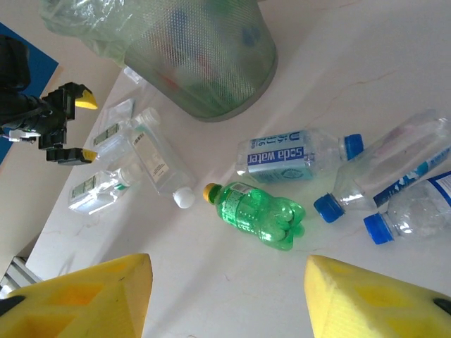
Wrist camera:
**Question:** xyz of the smaller green bottle relative to the camera, in cm, axes x right, y up, z forward.
**Answer:** (5.4, -5.7, 32.5)

**Question:** Estimate the offset from the camera to the blue label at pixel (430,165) in cm, expressed along x right, y up, z forward.
**Answer:** (20.8, 0.4, 27.7)

